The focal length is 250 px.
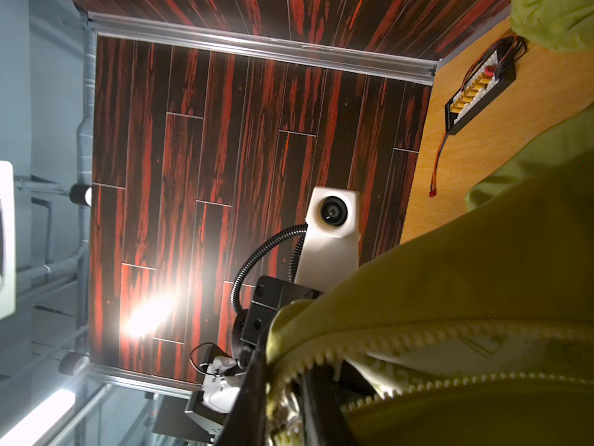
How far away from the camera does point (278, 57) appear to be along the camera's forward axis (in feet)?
2.261

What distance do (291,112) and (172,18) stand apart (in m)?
0.374

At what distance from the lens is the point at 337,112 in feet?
2.375

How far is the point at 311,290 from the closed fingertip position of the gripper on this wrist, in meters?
0.085

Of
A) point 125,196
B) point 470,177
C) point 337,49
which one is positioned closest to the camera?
point 470,177

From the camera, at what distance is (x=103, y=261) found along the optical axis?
2.534 feet

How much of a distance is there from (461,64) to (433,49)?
117 millimetres

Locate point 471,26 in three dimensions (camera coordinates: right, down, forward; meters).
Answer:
(0.348, -0.370, 0.522)

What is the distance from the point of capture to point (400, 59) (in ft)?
2.203

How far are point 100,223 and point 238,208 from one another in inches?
17.69

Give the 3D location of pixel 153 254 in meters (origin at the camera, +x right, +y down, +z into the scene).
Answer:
(-0.464, 0.095, 0.771)

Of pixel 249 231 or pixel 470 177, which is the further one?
pixel 249 231

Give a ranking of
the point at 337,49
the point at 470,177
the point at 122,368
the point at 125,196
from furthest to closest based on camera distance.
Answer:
the point at 122,368, the point at 125,196, the point at 337,49, the point at 470,177

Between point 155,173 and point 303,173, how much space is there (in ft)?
1.489

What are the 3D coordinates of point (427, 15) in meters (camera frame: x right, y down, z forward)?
(0.250, -0.379, 0.498)

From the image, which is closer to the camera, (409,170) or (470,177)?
(470,177)

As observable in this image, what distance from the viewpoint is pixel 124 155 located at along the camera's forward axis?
72.6cm

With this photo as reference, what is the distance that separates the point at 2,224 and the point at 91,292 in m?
1.208

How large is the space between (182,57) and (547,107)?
802 mm

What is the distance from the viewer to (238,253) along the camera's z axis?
77.5 cm

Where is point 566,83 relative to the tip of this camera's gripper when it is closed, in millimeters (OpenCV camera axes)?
(330, -207, 226)

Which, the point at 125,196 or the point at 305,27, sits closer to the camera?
the point at 305,27

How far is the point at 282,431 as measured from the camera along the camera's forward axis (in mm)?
80

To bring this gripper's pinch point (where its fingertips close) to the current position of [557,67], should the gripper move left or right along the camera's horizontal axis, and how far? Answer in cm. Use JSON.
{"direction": "right", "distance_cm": 33.5}

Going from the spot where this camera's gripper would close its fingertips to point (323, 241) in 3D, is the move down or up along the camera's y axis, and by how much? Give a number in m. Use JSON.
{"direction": "up", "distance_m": 0.037}

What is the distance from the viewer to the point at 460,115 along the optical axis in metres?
0.490

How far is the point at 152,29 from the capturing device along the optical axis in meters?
0.659
